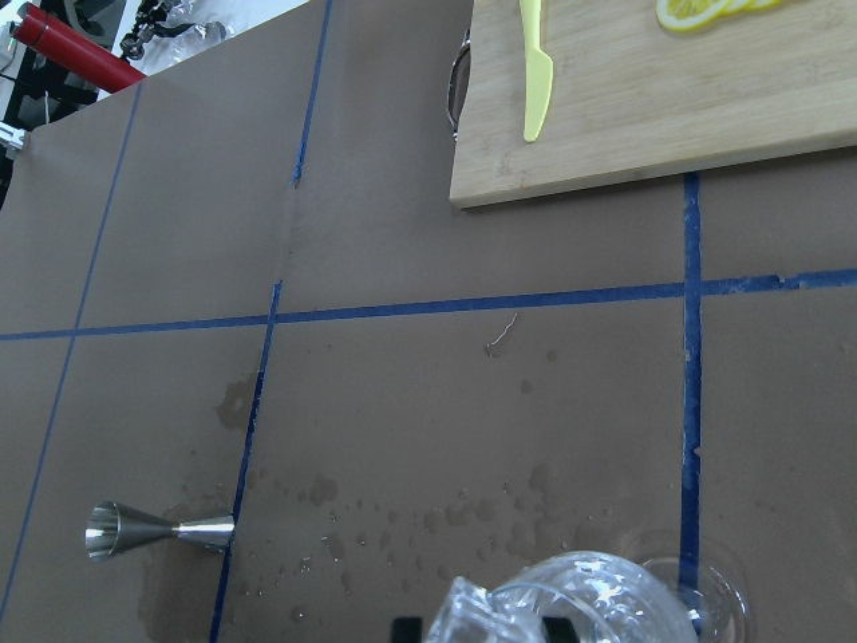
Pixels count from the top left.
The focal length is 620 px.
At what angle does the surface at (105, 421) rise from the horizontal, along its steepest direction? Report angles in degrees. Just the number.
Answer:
0
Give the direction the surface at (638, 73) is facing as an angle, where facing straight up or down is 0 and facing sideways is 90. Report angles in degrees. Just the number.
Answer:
0
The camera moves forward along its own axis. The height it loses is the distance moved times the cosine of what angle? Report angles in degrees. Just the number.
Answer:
38
